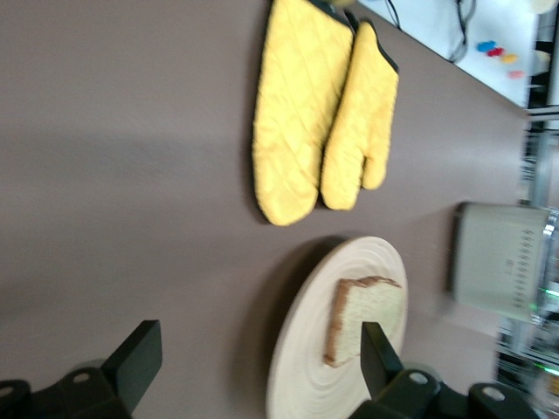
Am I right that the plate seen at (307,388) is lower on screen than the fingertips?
yes

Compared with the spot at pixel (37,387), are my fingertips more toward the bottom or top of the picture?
top

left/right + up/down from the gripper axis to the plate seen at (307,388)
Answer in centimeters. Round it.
4 centimeters to the right, 17 centimeters down

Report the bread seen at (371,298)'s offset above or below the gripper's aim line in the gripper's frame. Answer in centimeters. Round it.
8 centimeters down

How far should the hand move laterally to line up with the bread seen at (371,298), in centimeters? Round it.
13 centimeters to the right

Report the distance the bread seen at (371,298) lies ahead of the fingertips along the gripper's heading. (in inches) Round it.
11 inches

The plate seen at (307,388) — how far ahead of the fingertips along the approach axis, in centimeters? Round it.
23 centimeters

